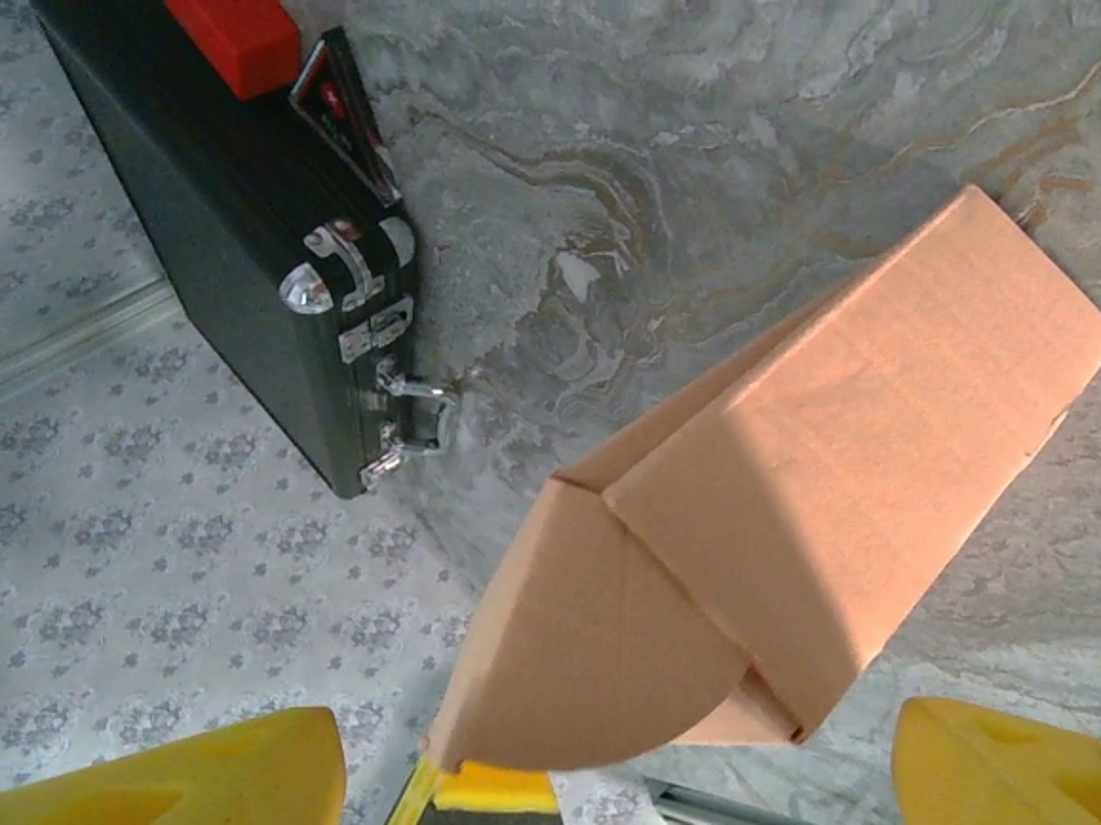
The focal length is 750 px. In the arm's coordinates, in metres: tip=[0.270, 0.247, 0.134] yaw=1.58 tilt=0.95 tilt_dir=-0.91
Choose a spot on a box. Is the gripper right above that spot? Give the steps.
Box: pixel (856, 438)
Going straight down, the gripper lands at: (715, 645)
Gap right in the image ≈ -0.006 m, ignoring height (the point only appears right of the landing spot because of the viewpoint)
Gap up in the image ≈ 0.006 m
Image right, in the arm's axes = (cos(yaw), sin(yaw)) = (cos(1.58), sin(1.58)) = (-0.009, 1.000)
Image up, in the arm's axes = (-sin(yaw), cos(yaw)) = (-1.000, -0.009)
Move = gap right · image right + gap up · image up = -0.006 · (-0.009, 1.000) + 0.006 · (-1.000, -0.009) = (-0.006, -0.006) m
Target = tip + move = (0.270, 0.247) + (-0.006, -0.006) = (0.264, 0.241) m
Distance to move = √((-0.006)² + (-0.006)²) = 0.008 m
Lined up (within 0.02 m)? 0.008 < 0.02, so yes
